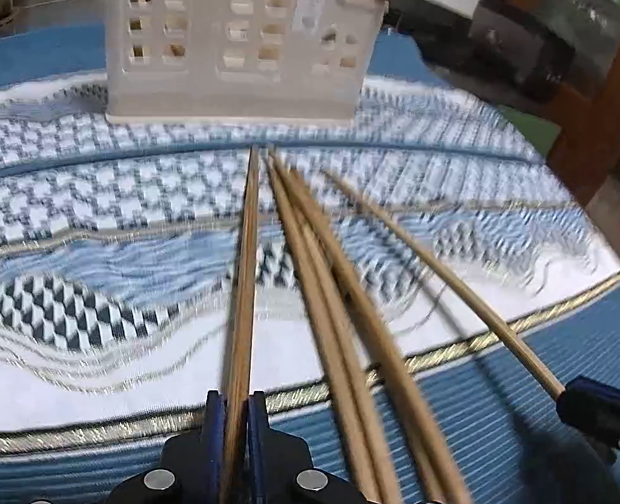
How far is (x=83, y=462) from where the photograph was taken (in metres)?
0.10

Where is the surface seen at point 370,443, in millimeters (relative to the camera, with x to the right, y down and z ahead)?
(25, 70, 132)

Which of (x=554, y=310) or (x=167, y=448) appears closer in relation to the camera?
(x=167, y=448)

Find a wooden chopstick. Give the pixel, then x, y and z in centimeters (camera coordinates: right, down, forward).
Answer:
[244, 275], at (-2.9, 1.0, 17.1)

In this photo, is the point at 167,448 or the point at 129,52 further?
the point at 129,52

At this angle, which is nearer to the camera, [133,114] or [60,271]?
[60,271]

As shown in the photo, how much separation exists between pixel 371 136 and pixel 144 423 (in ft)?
0.87

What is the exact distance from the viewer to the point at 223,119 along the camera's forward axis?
0.26m

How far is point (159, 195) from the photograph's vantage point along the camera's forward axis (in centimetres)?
20.0

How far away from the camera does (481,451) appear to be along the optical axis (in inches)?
5.80

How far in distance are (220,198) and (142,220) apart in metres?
0.04

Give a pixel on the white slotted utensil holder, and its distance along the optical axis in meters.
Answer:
[233,23], 0.214 meters

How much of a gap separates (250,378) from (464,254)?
0.16 m

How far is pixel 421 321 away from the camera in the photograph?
18.9 cm

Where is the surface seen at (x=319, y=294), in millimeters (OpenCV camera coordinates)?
(5, 19, 177)

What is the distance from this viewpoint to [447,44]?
0.91m

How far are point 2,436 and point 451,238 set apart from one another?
263mm

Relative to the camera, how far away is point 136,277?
160mm

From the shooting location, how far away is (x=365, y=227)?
226mm
